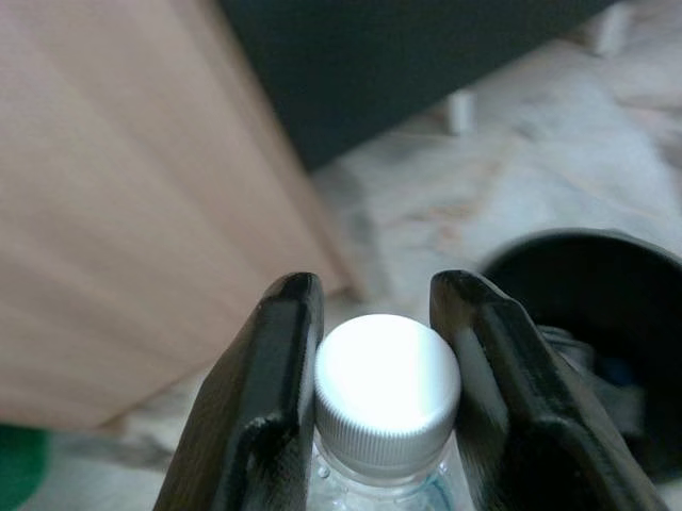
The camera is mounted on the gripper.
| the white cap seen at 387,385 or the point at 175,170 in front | The white cap seen at 387,385 |
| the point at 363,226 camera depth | 90.0 cm |
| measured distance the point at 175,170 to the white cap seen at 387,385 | 40.6 cm |
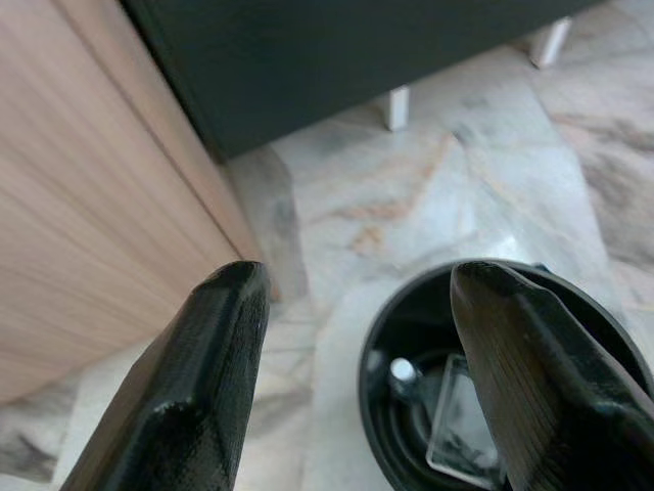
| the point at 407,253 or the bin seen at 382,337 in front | The bin seen at 382,337 |
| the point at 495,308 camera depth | 7.8 cm |
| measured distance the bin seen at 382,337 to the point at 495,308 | 39.6 cm |
